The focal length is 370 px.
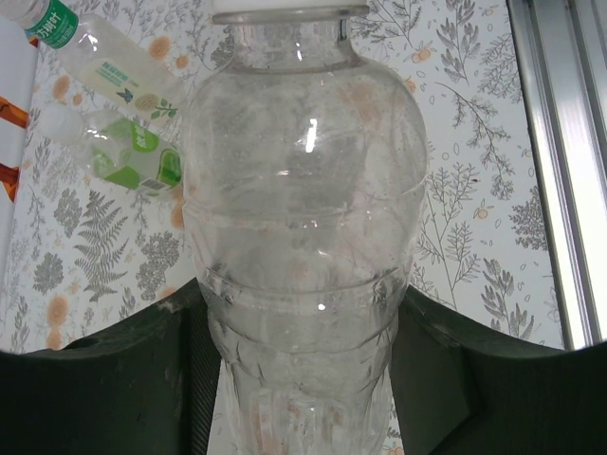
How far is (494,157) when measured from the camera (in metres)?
0.32

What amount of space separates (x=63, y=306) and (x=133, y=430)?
0.52 metres

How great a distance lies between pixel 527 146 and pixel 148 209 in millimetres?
420

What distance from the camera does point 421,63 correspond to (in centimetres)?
36.6

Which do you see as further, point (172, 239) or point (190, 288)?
point (172, 239)

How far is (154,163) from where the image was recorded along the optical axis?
390 millimetres

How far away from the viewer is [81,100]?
1.869ft

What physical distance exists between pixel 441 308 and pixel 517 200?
25.8 centimetres

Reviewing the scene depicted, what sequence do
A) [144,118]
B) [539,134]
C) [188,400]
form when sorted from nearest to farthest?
[188,400]
[539,134]
[144,118]

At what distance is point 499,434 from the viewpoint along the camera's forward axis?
0.199 ft

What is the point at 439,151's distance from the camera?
34.3cm

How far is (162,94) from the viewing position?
17.49 inches

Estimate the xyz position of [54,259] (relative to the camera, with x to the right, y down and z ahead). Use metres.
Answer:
(-0.348, 0.044, 0.522)

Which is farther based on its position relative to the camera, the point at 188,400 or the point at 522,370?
the point at 188,400

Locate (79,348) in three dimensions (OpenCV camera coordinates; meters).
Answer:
(-0.042, 0.023, 0.070)

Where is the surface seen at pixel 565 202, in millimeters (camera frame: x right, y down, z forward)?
(214, -21, 296)

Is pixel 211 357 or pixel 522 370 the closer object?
pixel 522 370

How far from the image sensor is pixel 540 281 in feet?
0.96

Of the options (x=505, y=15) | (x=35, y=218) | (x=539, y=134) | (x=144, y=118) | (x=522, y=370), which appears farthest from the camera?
(x=35, y=218)

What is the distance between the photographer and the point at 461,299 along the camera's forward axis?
0.31 meters

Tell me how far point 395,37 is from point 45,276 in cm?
54.9

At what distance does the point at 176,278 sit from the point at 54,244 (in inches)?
9.18

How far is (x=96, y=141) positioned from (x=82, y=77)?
3.35 inches
